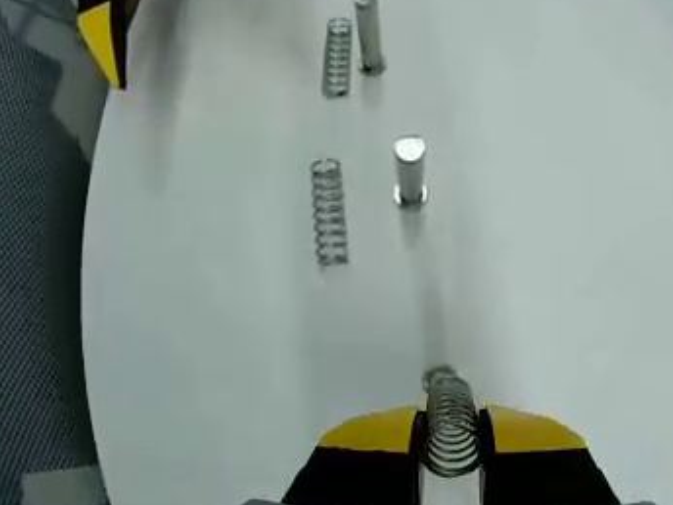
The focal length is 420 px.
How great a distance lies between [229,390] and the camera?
0.206 metres

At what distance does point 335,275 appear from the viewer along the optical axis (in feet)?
0.684

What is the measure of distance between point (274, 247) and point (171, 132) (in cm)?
11.0

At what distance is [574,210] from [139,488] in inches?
11.95

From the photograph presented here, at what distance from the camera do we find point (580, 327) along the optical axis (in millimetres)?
181

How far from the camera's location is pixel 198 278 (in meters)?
0.221

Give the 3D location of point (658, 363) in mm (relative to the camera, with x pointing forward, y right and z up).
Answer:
(168, 169, -64)

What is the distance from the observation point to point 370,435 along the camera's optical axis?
0.092m

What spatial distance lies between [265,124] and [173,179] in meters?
0.066

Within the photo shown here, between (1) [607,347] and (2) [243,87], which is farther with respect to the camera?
(2) [243,87]

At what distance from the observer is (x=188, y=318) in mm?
218

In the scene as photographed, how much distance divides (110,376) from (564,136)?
0.307 m

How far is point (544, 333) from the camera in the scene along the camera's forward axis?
18.4 centimetres

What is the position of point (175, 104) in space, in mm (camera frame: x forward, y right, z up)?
(251, -112, 94)

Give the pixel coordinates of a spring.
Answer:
(454,402)

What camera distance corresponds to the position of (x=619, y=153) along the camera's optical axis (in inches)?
7.69

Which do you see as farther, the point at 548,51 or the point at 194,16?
the point at 194,16

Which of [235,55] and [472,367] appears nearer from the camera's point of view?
[472,367]
